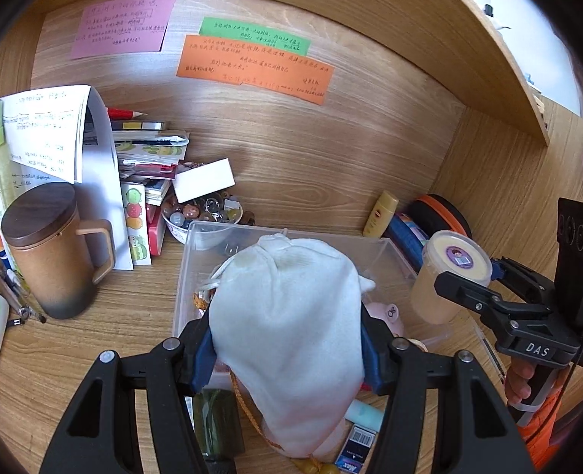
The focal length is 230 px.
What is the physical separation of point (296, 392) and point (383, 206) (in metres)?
0.391

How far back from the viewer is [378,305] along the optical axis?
24.2 cm

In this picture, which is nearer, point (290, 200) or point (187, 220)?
point (187, 220)

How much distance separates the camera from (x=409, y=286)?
0.852 feet

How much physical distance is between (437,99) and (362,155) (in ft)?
0.692

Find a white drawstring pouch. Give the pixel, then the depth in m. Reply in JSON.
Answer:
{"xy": [287, 335], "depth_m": 0.076}

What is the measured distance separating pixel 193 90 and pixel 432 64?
14.64 inches

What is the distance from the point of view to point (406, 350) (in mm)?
69

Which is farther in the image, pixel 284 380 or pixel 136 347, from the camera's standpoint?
pixel 136 347

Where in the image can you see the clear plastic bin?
(196, 259)

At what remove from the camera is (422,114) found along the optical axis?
0.349m

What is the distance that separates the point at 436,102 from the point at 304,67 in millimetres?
277

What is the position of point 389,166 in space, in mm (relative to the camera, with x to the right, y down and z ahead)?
(187, -135, 406)

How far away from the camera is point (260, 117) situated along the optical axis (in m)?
0.295

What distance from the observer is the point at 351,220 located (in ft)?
1.506

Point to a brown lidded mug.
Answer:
(54, 254)

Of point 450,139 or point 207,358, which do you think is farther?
point 450,139

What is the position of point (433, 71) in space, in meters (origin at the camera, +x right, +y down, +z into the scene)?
(0.248, -0.286, 0.273)

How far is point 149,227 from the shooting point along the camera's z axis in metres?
0.227

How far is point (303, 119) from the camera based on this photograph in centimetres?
31.3
